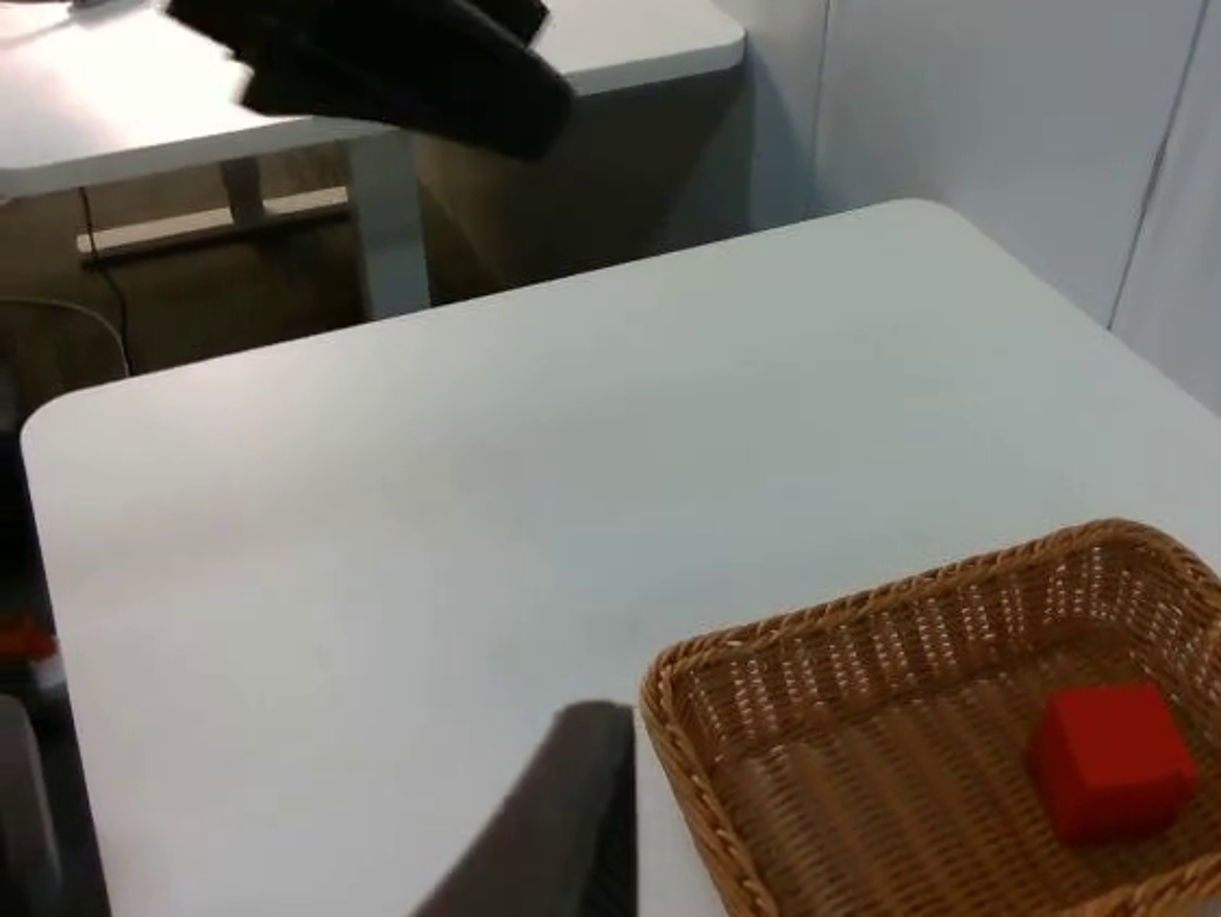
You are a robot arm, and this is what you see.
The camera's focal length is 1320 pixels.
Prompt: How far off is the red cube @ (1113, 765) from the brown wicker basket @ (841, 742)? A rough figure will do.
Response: roughly 0.13 metres

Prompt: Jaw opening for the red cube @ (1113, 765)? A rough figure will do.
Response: roughly 0.07 metres

